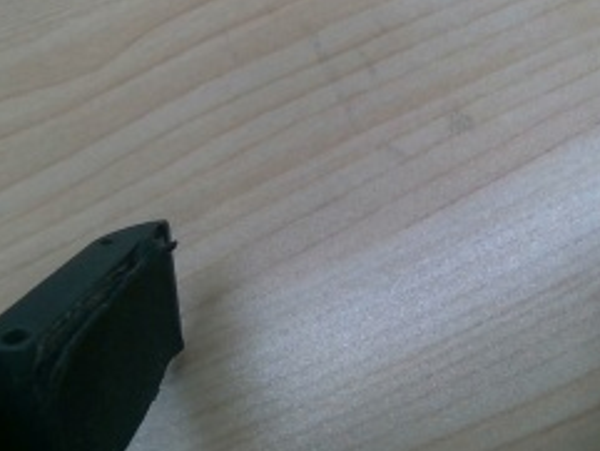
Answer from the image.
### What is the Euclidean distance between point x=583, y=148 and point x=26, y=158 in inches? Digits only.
5

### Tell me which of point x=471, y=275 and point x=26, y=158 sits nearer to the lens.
point x=471, y=275

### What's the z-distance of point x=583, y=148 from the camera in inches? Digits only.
4

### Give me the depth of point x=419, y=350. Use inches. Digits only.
4

